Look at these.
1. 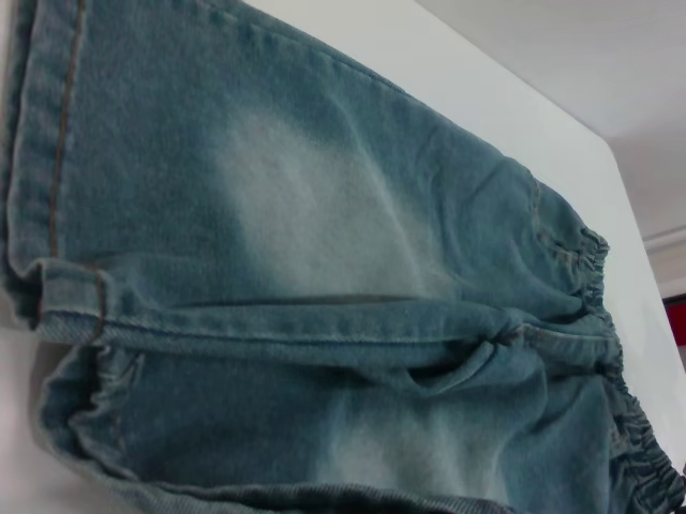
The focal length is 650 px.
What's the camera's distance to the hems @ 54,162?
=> The depth is 20.9cm.
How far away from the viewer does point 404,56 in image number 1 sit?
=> 43.8cm from the camera.
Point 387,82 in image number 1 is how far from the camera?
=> Looks like 37.0cm.
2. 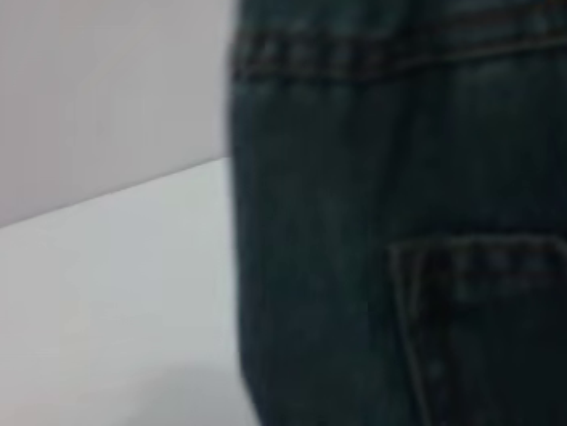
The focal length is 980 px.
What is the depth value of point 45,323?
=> I'd say 37.9cm.
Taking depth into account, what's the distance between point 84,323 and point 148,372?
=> The distance is about 4.6cm.
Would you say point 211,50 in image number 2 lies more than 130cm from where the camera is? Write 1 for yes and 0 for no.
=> 0
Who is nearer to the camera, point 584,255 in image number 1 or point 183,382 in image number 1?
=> Point 183,382 in image number 1, I think.
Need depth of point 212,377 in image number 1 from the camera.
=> Point 212,377 in image number 1 sits about 22.2cm away.
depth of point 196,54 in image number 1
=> Maybe 27.2cm.
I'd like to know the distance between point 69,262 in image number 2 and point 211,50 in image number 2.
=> Estimated: 15.5cm.
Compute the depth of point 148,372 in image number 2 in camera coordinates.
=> That's 34.5cm.
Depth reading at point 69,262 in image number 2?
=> Maybe 43.3cm.
